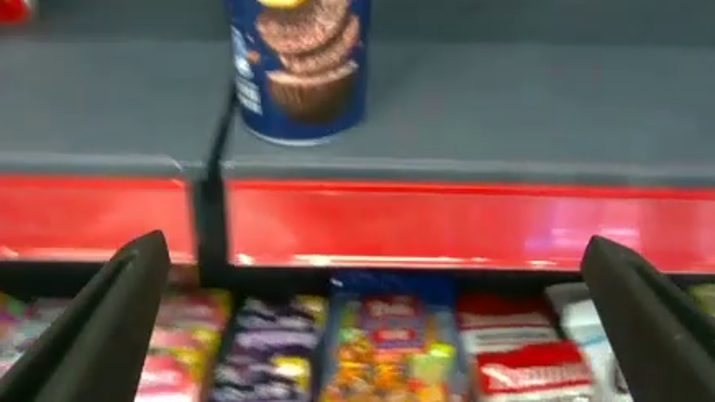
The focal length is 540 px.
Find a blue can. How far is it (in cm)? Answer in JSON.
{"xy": [297, 12], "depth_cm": 21.6}
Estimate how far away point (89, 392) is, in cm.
8.4
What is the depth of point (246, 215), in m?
0.25
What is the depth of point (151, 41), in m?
0.34
